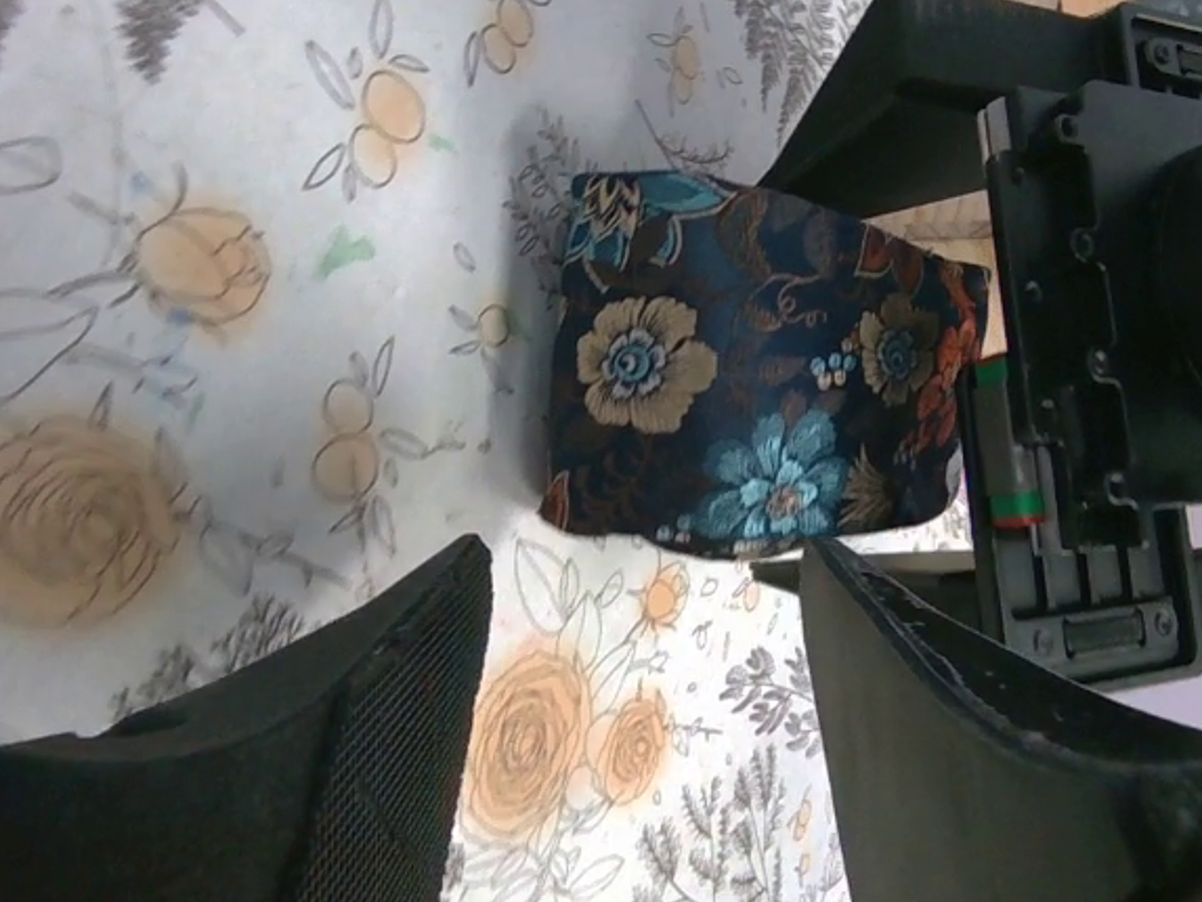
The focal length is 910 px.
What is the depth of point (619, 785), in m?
0.223
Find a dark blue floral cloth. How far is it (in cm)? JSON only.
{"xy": [770, 334], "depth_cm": 16.0}
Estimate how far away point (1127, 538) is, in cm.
15.5
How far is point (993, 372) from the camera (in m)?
0.155
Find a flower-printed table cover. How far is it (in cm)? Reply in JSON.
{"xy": [164, 166], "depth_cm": 12.2}
